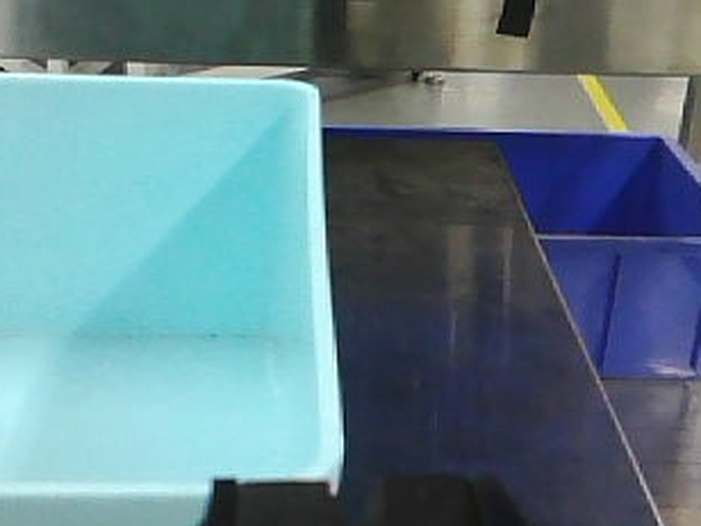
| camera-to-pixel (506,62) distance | 620 millimetres |
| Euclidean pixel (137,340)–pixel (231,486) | 315 millimetres |
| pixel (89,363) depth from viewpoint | 400 millimetres |
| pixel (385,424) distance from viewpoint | 381 millimetres |
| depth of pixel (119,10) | 603 millimetres |
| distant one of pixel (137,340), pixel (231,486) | Pixel (137,340) |
